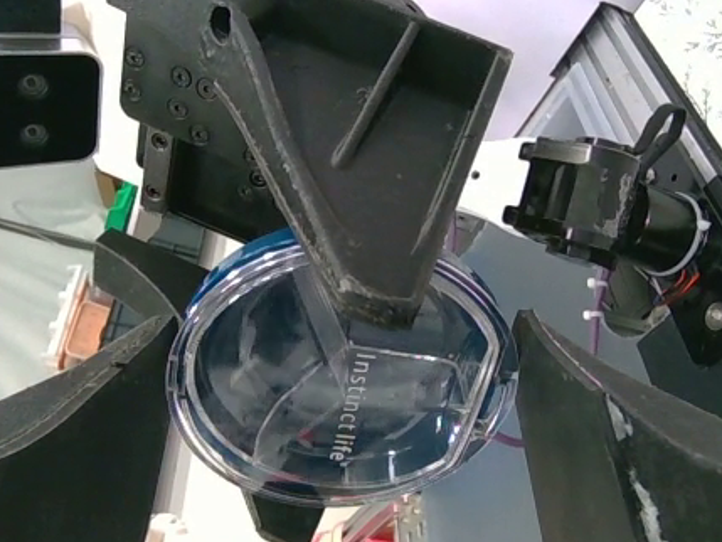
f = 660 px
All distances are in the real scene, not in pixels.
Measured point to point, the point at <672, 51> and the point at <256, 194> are 500 millimetres apart.
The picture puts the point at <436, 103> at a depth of 154 millimetres.
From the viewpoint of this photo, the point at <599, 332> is 576 millimetres away.
